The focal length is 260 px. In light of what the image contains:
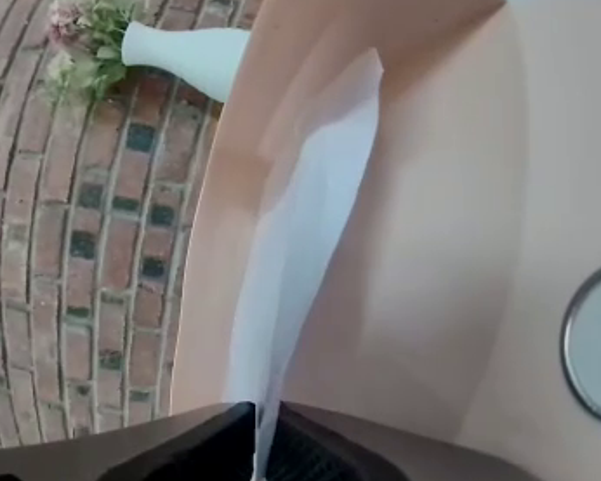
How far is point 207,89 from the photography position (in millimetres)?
341

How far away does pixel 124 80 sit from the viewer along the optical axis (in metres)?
0.343

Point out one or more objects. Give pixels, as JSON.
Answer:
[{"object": "paper", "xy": [294, 233]}]

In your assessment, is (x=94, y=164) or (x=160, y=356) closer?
(x=94, y=164)

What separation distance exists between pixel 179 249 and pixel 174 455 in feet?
1.277

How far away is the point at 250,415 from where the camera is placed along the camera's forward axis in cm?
9.1

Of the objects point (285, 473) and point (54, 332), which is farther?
point (54, 332)

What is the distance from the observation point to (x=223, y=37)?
30.4cm

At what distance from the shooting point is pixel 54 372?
0.317 m

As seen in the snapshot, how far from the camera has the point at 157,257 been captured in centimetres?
39.0

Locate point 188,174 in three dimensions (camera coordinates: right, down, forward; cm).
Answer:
(-17.8, -11.1, 40.1)

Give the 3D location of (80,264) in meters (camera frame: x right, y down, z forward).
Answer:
(-0.352, 0.030, 0.337)

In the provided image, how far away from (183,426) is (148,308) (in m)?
0.384

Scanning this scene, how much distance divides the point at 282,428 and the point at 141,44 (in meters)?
0.436

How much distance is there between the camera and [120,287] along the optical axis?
0.367m

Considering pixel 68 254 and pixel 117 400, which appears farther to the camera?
pixel 117 400

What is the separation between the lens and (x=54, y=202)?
0.314 m

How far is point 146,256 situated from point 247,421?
0.376 m
